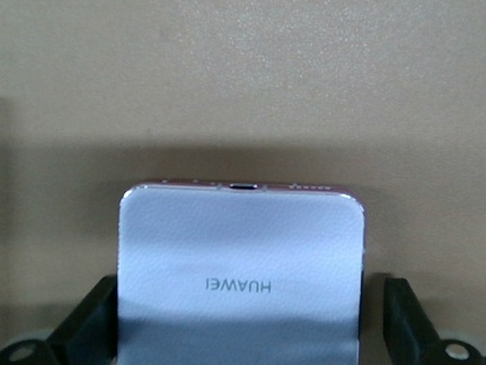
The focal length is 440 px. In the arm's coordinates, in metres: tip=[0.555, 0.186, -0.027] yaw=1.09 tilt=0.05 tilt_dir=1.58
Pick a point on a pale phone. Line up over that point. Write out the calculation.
Pale phone: pixel (239, 293)
Going straight down, the gripper lands at: (255, 288)
Gap right in the picture ≈ -0.004 m
Gap up in the picture ≈ 0.014 m
Picture right, in the arm's axes = (cos(yaw), sin(yaw)) = (cos(1.09), sin(1.09)) = (0.462, 0.887)
Picture up, in the arm's axes = (-sin(yaw), cos(yaw)) = (-0.887, 0.462)
Move = gap right × picture right + gap up × picture up = -0.004 × (0.462, 0.887) + 0.014 × (-0.887, 0.462) = (-0.014, 0.003) m
Goal = tip + move = (0.555, 0.186) + (-0.014, 0.003) = (0.541, 0.189) m
Distance to move = √((-0.014)² + 0.003²) = 0.014 m
Lined up before the move (within 0.02 m)? 0.014 < 0.02, so yes
